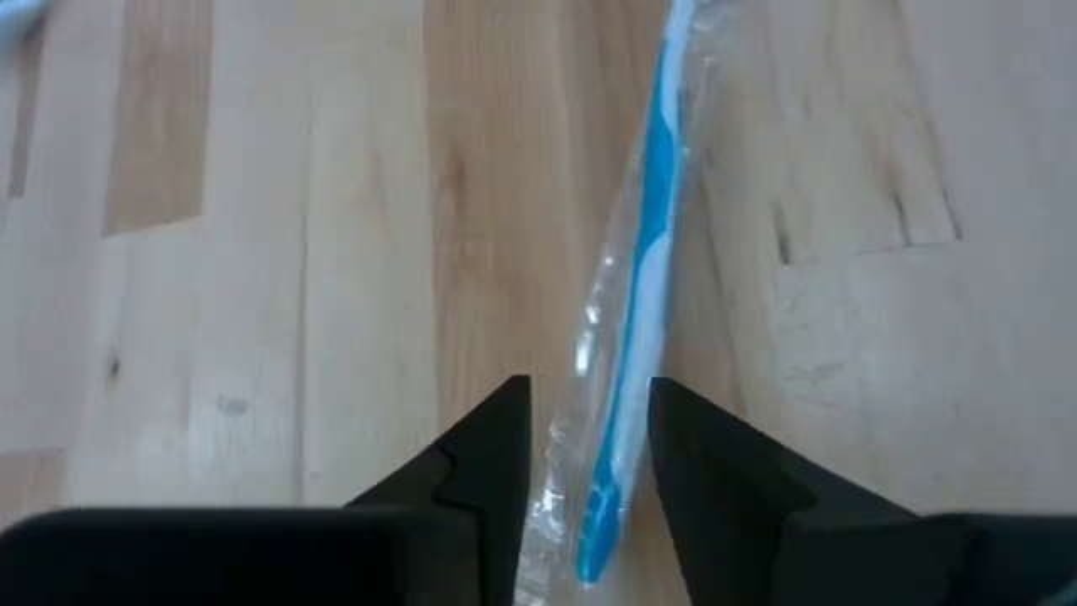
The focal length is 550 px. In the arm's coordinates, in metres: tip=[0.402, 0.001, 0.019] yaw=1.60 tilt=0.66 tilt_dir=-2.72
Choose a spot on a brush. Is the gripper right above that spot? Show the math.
Brush: at (636, 335)
Going straight down, the gripper lands at: (611, 404)
Error right in the picture ≈ 0.007 m
Error up in the picture ≈ 0.016 m
Picture right, in the arm's axes = (cos(yaw), sin(yaw)) = (cos(1.60), sin(1.60)) = (-0.029, 1.000)
Picture up, in the arm's axes = (-sin(yaw), cos(yaw)) = (-1.000, -0.029)
Move = error right × picture right + error up × picture up = 0.007 × (-0.029, 1.000) + 0.016 × (-1.000, -0.029) = (-0.016, 0.007) m
New position = tip + move = (0.402, 0.001) + (-0.016, 0.007) = (0.386, 0.008) m
Distance to move = √((-0.016)² + 0.007²) = 0.017 m
Lined up (within 0.02 m)? 0.017 < 0.02, so yes
